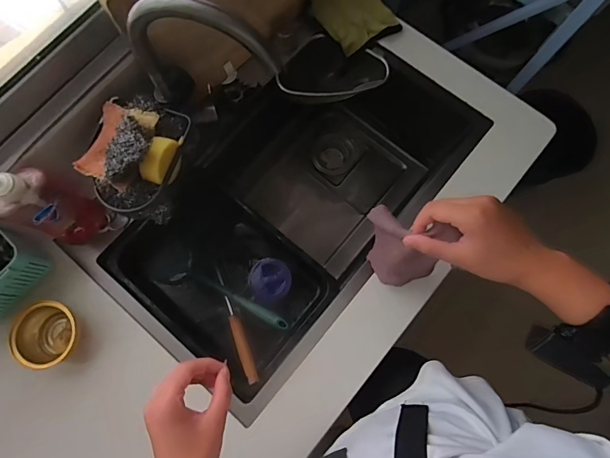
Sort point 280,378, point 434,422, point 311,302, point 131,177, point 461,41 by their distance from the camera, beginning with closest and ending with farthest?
point 434,422
point 131,177
point 280,378
point 311,302
point 461,41

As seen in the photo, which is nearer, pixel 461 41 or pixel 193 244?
pixel 193 244

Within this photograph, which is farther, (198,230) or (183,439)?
(198,230)

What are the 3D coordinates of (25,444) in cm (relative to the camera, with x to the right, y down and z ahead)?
(-53.0, 40.9, 71.9)

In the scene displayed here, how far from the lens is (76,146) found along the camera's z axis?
1.915ft

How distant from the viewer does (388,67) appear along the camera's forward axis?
0.742 metres

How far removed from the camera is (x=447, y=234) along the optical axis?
41.5cm

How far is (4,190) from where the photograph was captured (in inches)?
18.95

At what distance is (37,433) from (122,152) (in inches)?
24.13

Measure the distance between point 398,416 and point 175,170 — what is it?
0.441 meters

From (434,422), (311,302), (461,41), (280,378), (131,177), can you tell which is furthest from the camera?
(461,41)

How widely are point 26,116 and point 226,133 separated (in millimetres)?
316

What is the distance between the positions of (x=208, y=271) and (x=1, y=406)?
0.453m

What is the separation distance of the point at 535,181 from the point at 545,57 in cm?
65.1

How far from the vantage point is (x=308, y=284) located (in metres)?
0.774

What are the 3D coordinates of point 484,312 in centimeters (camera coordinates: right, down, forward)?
(42.2, 19.6, 94.1)

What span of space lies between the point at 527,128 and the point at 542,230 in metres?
0.944

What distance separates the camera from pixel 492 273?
391 mm

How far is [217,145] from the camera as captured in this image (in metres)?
0.734

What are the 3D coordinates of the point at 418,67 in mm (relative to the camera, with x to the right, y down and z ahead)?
(212, -305, 749)

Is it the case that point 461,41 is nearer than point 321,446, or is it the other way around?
point 321,446

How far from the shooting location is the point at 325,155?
98.1 cm

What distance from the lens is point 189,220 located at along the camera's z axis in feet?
2.451
